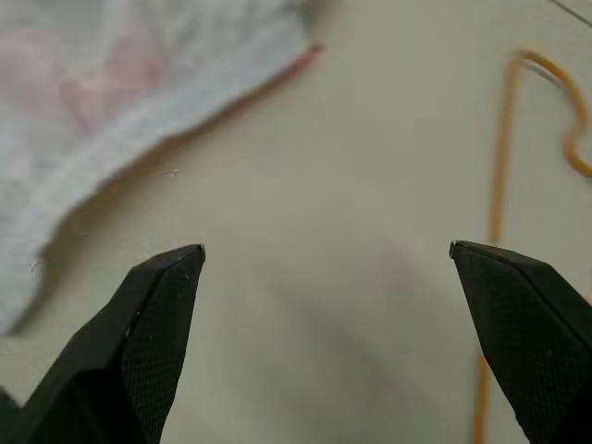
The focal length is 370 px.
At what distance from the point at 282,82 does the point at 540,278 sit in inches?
6.87

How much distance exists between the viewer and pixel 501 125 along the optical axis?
8.41 inches

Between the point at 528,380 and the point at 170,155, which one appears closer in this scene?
the point at 528,380

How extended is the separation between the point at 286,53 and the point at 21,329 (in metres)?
0.196

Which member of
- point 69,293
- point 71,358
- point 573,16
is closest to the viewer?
point 71,358

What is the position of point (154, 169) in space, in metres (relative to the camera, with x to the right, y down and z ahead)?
(-0.072, -0.027, 0.190)

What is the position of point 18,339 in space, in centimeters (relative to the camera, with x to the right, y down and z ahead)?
(-12.7, 5.5, 16.8)

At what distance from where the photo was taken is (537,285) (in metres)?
0.069

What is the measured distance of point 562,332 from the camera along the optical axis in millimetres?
60

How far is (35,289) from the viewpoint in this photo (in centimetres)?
17.2

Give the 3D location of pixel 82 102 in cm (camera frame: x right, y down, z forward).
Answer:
(-11.2, -6.4, 19.3)

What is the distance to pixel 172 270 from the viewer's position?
0.078 metres

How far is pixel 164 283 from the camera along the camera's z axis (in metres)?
0.073

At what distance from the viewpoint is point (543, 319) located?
0.213 feet

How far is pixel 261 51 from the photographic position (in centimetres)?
20.2

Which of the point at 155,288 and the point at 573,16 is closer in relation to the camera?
the point at 155,288

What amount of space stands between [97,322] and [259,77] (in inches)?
6.84

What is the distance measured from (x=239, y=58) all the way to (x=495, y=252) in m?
0.170

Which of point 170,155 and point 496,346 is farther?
point 170,155

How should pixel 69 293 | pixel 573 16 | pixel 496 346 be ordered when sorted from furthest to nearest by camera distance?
1. pixel 573 16
2. pixel 69 293
3. pixel 496 346

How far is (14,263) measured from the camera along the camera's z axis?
17.2cm

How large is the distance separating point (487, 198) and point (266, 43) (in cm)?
14.9
